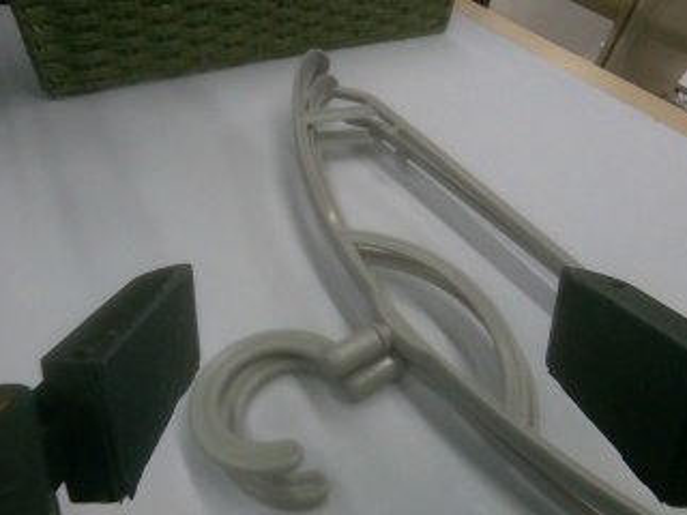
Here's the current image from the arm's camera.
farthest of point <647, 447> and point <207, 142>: point <207, 142>
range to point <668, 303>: 249 mm
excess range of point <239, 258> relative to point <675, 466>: 171 mm
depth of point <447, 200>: 291 mm
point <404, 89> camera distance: 386 mm
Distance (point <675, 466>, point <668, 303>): 216 mm
